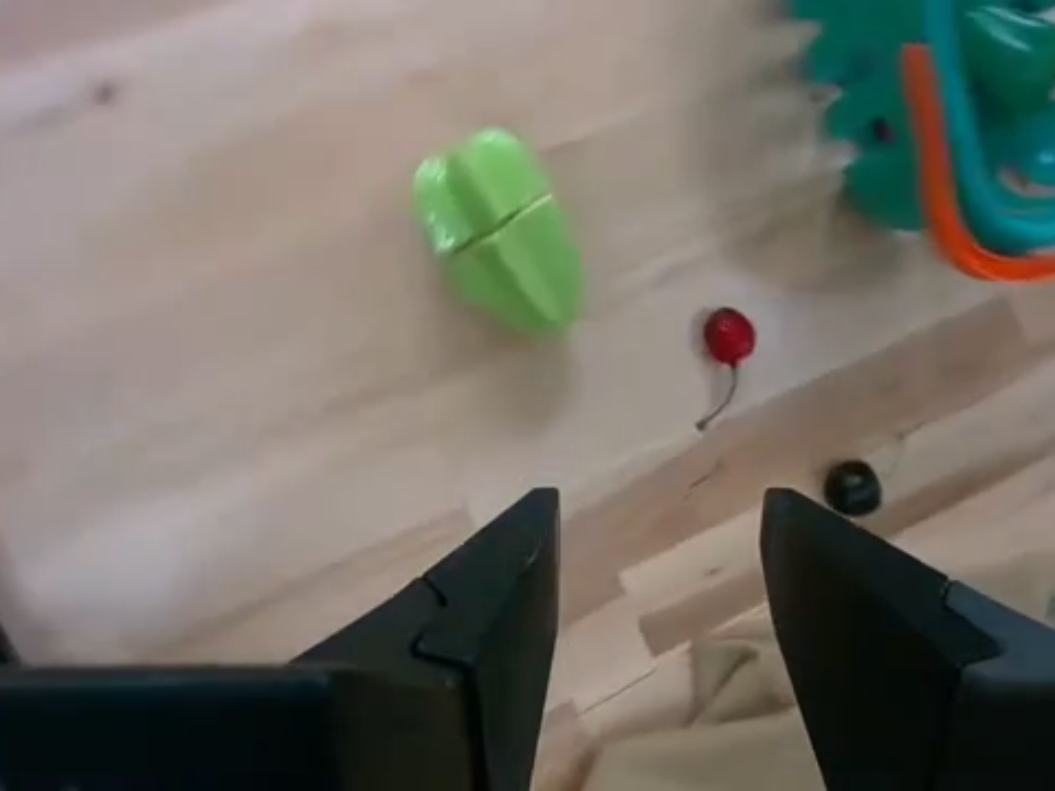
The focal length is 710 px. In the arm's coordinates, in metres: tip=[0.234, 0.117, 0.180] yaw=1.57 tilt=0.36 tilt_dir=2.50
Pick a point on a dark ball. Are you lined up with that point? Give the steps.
Dark ball: pixel (849, 484)
Where the gripper would land: (530, 421)
Error right in the image ≈ 0.141 m
Error up in the image ≈ -0.030 m
Image right, in the arm's axes = (cos(yaw), sin(yaw)) = (cos(1.57), sin(1.57)) = (0.001, 1.000)
Image up, in the arm's axes = (-sin(yaw), cos(yaw)) = (-1.000, 0.001)
Move = error right · image right + error up · image up = 0.141 · (0.001, 1.000) + (-0.030) · (-1.000, 0.001) = (0.030, 0.141) m
Target = tip + move = (0.234, 0.117) + (0.030, 0.141) = (0.264, 0.258) m
Distance to move = √(0.030² + 0.141²) = 0.144 m
Lined up (within 0.02 m)? 0.144 ≥ 0.02, so no
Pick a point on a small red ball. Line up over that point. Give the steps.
Small red ball: pixel (730, 332)
Where the gripper would land: (530, 421)
Error right in the image ≈ 0.083 m
Error up in the image ≈ 0.037 m
Image right, in the arm's axes = (cos(yaw), sin(yaw)) = (cos(1.57), sin(1.57)) = (0.001, 1.000)
Image up, in the arm's axes = (-sin(yaw), cos(yaw)) = (-1.000, 0.001)
Move = error right · image right + error up · image up = 0.083 · (0.001, 1.000) + 0.037 · (-1.000, 0.001) = (-0.037, 0.083) m
Target = tip + move = (0.234, 0.117) + (-0.037, 0.083) = (0.197, 0.200) m
Distance to move = √((-0.037)² + 0.083²) = 0.091 m
Lined up already (within 0.02 m)? 0.091 ≥ 0.02, so no
